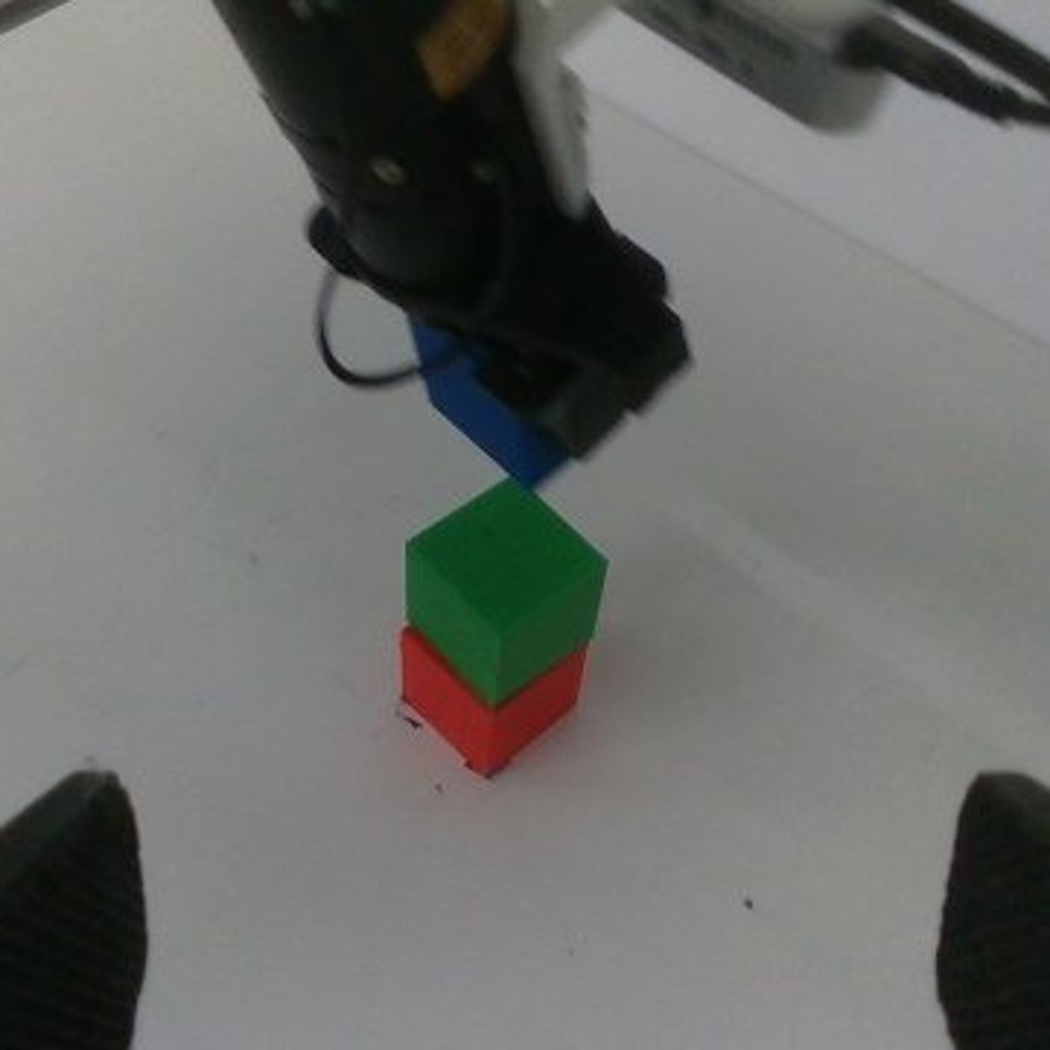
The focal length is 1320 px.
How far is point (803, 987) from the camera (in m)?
0.470
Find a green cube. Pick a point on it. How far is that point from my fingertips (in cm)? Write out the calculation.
Where the fingertips would meet: at (546, 873), depth ≈ 11.9 cm
Green cube: at (508, 573), depth ≈ 43.7 cm
Ahead = object depth - fingertip depth = 43.7 - 11.9 = 31.8 cm
Right of the fingertips ≈ 0.5 cm
Down from the fingertips ≈ -1.5 cm
Straight-line distance = sqrt(ahead^2 + right^2 + down^2) = sqrt(31.8^2 + 0.5^2 + (-1.5)^2) = 31.8 cm
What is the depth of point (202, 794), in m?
0.501
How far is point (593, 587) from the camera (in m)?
0.448
